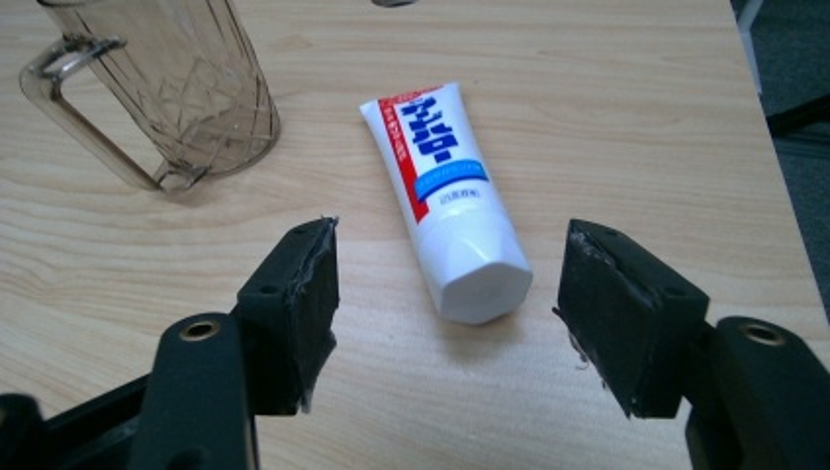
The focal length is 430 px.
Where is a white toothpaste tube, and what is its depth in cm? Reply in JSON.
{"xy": [476, 271], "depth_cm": 14.2}
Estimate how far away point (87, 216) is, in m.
0.240
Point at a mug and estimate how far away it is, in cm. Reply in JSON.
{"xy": [165, 49], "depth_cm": 18.5}
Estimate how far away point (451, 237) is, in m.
0.151
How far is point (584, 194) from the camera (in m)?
0.204
